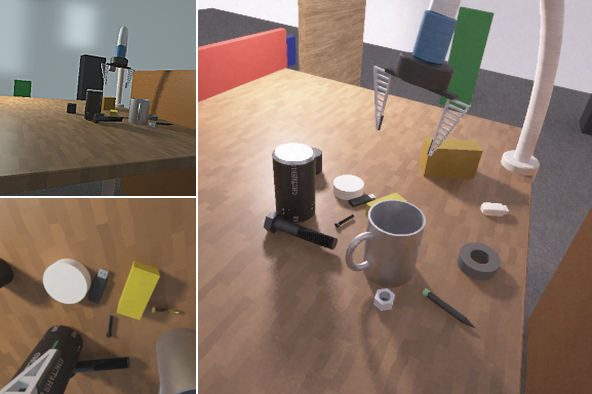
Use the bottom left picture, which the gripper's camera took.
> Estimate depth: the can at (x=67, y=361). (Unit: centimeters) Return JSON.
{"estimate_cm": 24.3}
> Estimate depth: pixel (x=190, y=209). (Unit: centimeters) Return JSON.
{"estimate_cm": 17.6}
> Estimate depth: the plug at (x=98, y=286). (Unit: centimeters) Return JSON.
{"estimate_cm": 23.7}
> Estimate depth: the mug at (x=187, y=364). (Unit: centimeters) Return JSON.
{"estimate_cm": 19.0}
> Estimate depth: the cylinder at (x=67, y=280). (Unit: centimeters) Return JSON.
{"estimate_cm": 23.0}
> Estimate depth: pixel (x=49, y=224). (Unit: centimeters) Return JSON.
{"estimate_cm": 22.1}
